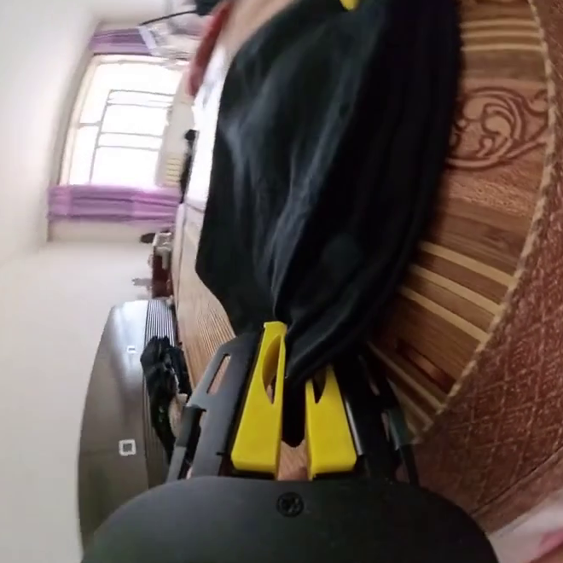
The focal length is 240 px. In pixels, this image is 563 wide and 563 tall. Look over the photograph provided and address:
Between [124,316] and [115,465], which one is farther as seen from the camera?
[124,316]

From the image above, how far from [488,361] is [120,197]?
5537 mm

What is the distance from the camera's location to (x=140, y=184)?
4.316 metres

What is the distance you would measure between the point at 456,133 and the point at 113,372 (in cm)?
217.6

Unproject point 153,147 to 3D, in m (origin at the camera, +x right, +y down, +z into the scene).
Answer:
(-2.576, -2.832, 4.231)

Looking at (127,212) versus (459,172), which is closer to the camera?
(459,172)

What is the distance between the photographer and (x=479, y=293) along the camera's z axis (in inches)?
4.09

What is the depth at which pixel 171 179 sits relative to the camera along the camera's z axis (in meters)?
4.611

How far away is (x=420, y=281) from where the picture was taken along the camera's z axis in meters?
0.140

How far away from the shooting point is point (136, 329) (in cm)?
209.7

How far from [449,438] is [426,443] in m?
0.018

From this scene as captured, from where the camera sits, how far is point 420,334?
0.135 m

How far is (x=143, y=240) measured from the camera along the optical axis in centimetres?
475.5

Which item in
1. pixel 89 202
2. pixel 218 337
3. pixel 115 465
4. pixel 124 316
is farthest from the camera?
pixel 89 202

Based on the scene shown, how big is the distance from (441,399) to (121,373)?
2.079 metres

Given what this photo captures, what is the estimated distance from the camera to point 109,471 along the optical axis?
0.835 m

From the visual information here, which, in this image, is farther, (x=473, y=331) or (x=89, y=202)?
(x=89, y=202)

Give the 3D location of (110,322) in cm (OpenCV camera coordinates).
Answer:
(-179.2, 35.1, 213.6)

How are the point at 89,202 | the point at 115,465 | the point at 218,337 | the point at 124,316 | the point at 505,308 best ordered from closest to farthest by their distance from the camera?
the point at 505,308, the point at 218,337, the point at 115,465, the point at 124,316, the point at 89,202

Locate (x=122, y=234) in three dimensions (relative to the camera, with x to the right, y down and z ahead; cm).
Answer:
(-334.1, -111.3, 449.1)

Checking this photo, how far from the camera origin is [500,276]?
94mm

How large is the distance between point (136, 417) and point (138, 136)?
16.848 feet

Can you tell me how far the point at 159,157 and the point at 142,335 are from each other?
403.5 cm
